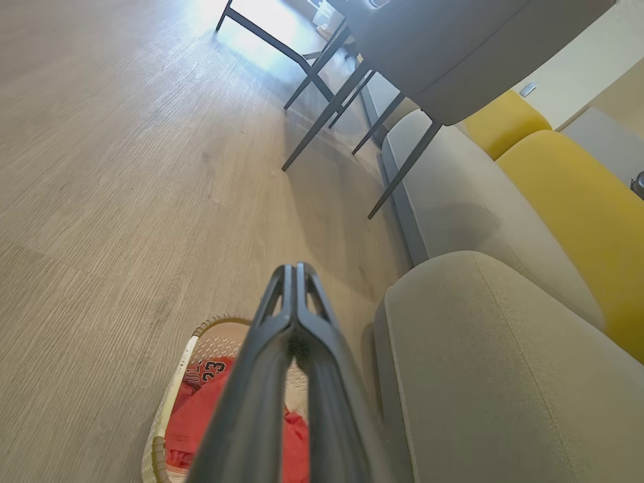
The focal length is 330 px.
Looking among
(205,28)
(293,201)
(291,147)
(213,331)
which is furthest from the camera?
(205,28)

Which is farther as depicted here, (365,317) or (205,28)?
(205,28)

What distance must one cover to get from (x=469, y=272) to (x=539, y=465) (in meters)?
0.321

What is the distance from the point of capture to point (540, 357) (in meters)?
0.514

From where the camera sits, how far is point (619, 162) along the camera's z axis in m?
1.846

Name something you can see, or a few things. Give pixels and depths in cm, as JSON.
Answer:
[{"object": "basket", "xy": [210, 335], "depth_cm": 44.2}]

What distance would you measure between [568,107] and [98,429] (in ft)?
9.352

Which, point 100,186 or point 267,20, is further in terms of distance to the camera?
point 267,20

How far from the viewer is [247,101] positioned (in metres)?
1.256

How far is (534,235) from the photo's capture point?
109.3cm

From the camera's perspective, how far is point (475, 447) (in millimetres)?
482

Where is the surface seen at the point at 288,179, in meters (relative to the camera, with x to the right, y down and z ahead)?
(-0.110, -0.206, 1.075)

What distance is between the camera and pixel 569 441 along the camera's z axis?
428 mm

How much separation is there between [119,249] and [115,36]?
86.2 cm

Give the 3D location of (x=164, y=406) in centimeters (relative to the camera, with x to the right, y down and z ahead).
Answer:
(-16.1, 16.8, 32.7)

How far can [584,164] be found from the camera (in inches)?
61.84

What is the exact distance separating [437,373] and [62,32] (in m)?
1.271

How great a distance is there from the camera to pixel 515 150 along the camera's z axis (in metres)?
1.893
